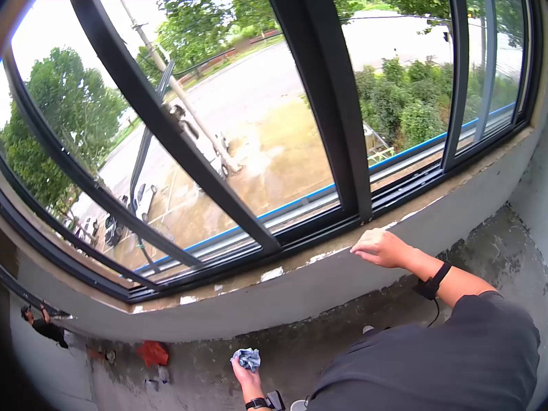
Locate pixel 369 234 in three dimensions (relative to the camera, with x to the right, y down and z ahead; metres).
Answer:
(0.234, 0.074, 0.482)

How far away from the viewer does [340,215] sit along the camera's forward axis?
26.57 inches

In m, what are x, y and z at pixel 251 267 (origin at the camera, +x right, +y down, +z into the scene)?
(-0.084, 0.224, 0.748)

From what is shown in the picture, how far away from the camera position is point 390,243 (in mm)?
420

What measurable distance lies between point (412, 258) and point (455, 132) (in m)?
0.424

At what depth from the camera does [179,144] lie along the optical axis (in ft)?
1.143

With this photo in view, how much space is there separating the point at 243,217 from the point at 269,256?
249mm

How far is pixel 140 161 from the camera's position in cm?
83.9

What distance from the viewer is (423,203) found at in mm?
580

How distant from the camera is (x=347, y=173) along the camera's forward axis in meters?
0.489

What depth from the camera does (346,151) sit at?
0.428 meters

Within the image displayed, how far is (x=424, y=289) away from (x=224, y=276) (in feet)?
2.170

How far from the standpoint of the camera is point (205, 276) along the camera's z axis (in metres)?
0.761

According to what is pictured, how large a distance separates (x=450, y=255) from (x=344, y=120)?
5.478ft

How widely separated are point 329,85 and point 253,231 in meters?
0.421

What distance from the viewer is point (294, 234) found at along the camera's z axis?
2.303 feet

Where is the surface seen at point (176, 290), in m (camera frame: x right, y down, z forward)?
(-0.428, 0.366, 0.793)
